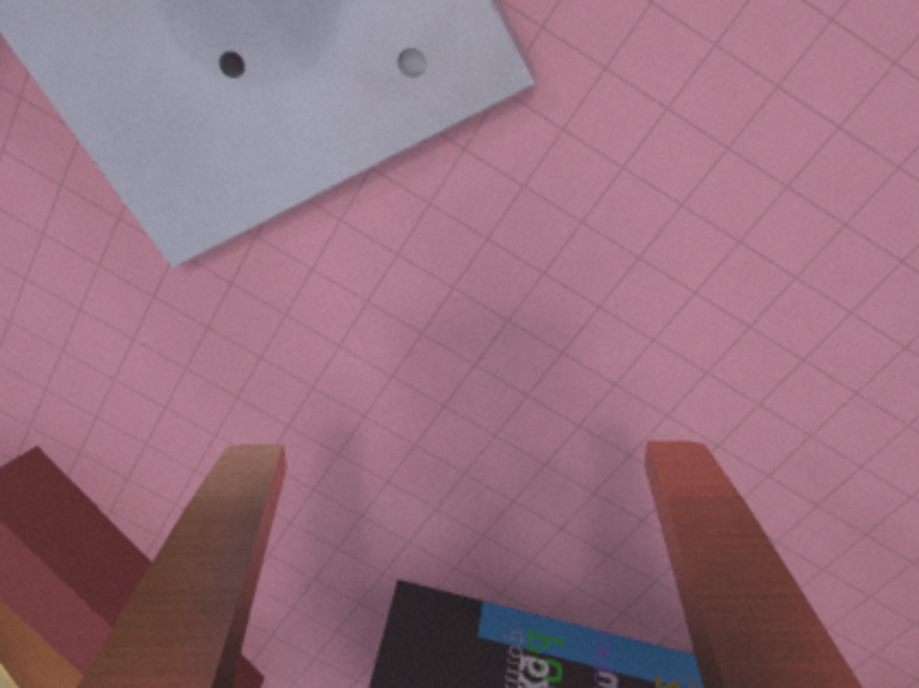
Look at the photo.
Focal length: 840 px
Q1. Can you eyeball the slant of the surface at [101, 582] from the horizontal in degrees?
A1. ~90°

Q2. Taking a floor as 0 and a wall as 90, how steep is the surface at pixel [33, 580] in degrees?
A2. ~0°

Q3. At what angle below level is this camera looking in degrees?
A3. ~58°

